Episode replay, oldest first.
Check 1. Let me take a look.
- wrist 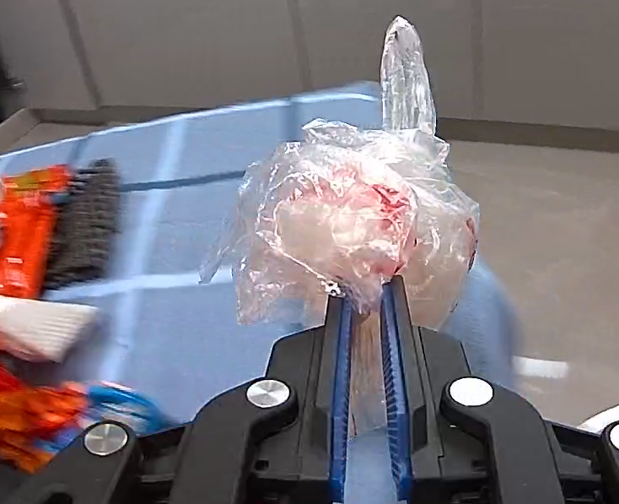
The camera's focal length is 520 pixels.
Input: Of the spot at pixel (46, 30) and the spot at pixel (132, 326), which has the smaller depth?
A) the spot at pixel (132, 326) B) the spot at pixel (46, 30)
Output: A) the spot at pixel (132, 326)
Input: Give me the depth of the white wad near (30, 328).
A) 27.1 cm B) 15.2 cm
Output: A) 27.1 cm
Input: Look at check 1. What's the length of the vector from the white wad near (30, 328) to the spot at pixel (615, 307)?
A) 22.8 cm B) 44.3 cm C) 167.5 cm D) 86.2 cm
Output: D) 86.2 cm
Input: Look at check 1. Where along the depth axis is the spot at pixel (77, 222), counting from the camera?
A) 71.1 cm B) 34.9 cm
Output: B) 34.9 cm
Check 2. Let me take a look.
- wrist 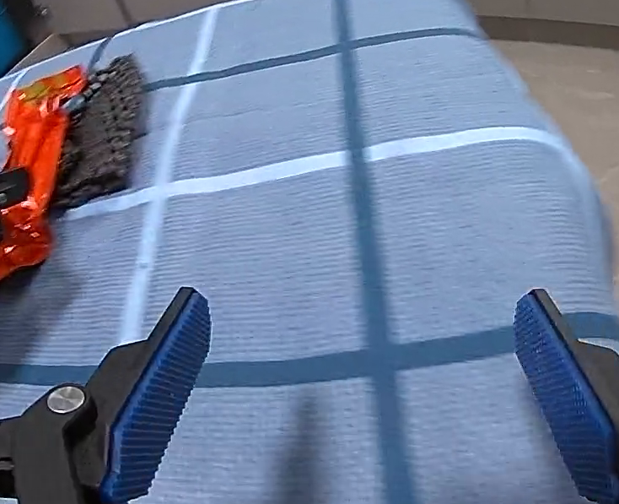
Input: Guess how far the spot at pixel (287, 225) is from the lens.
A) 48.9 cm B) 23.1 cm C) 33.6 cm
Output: B) 23.1 cm
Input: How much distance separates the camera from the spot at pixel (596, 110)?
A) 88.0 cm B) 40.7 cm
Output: A) 88.0 cm
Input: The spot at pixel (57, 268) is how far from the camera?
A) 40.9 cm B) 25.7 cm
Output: B) 25.7 cm
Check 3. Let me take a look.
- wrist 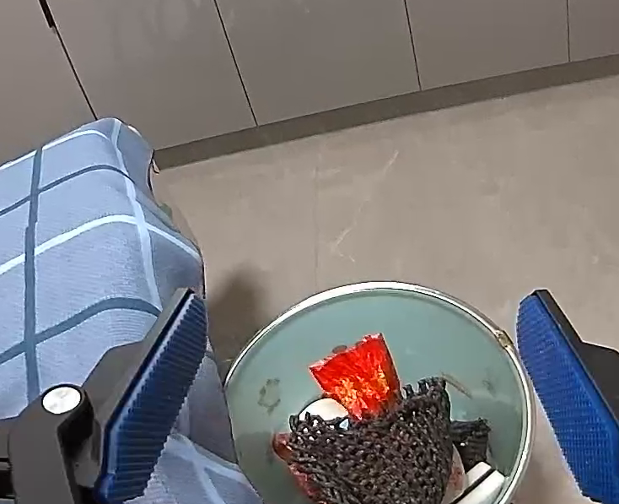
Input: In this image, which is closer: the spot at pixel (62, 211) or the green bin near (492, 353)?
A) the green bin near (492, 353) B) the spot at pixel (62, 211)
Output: A) the green bin near (492, 353)
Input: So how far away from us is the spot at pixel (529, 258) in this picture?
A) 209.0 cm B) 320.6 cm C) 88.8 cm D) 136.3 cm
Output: C) 88.8 cm
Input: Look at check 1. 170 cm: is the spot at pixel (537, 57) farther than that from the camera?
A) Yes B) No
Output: B) No
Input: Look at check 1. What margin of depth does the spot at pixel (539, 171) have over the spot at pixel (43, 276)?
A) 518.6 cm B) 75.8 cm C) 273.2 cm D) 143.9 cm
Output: B) 75.8 cm
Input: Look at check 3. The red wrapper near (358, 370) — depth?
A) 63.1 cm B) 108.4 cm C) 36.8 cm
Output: C) 36.8 cm
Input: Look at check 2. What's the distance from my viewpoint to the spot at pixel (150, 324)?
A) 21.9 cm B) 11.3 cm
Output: A) 21.9 cm
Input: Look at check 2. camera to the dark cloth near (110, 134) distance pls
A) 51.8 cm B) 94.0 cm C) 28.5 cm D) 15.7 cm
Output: C) 28.5 cm
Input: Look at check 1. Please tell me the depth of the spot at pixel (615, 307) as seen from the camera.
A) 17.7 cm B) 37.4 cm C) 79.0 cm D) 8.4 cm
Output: C) 79.0 cm
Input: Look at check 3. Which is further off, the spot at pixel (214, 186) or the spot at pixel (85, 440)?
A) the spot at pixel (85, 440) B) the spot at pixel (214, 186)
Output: B) the spot at pixel (214, 186)
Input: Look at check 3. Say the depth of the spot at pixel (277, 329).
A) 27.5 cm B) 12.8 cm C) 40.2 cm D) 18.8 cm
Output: C) 40.2 cm
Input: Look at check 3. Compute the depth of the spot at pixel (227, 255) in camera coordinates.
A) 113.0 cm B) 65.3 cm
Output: A) 113.0 cm
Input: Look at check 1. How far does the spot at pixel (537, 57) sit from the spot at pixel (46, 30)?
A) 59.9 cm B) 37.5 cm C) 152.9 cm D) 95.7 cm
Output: C) 152.9 cm
